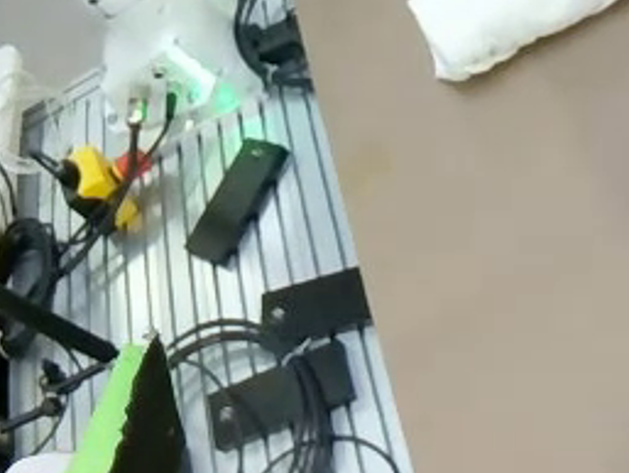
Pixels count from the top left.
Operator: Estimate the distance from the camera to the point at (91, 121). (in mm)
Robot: Its depth is about 1202 mm.
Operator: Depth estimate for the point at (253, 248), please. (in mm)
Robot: Somewhere near 958 mm.
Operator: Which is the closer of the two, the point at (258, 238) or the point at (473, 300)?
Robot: The point at (473, 300).
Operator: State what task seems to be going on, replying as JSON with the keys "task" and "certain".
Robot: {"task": "unclear; possibly handling the white object on the brown surface", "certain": false}
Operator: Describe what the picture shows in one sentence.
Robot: A grooved metal surface holds black rectangular blocks, black cables, a yellow and red device and a white piece of equipment with a green glow, next to a plain brown surface with a white object at its far edge.
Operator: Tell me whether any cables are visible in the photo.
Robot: Yes, there are several black cables.
